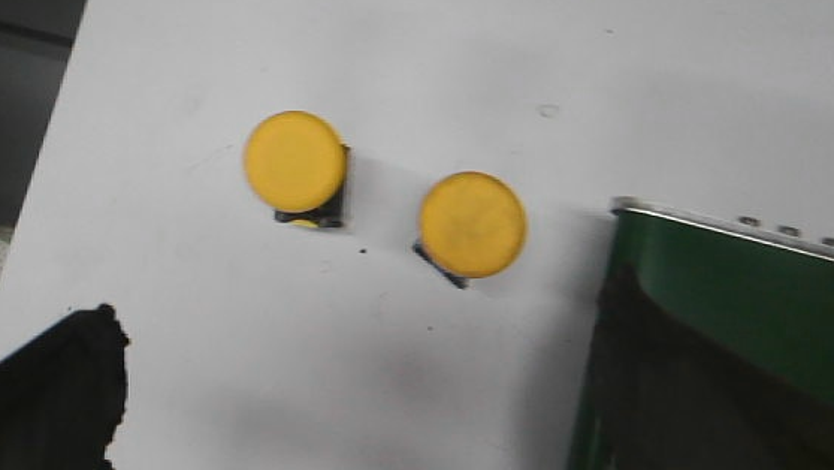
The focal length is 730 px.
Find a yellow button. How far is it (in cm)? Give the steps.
Position in the image: (473, 225)
Opposite edges: (420, 225), (526, 225)
Apparent size = 526 − 420 = 106 px
True size ≈ 3.8 cm
Depth = focal length × true size / apparent size = 730 × 3.8 / 106 = 26.2 cm
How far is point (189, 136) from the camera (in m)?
0.35
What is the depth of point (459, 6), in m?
0.35
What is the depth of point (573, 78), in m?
0.34
